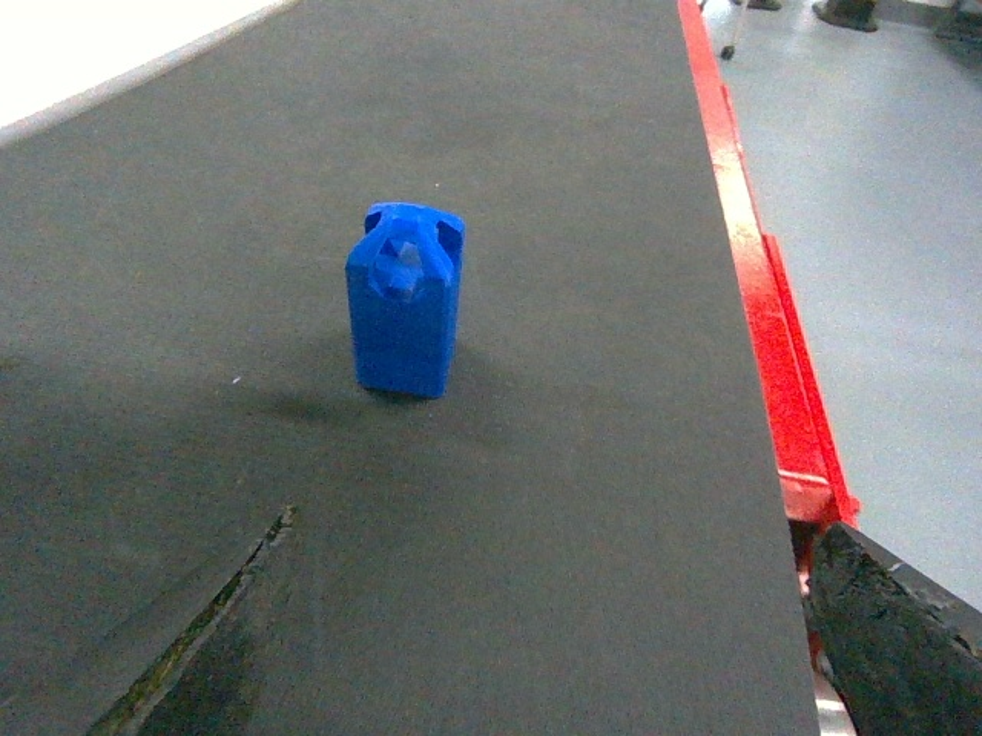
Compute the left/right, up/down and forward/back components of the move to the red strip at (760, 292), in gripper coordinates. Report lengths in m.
Right: 0.165 metres, down: 0.088 metres and forward: 0.324 metres
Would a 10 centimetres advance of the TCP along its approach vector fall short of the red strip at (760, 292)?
Yes
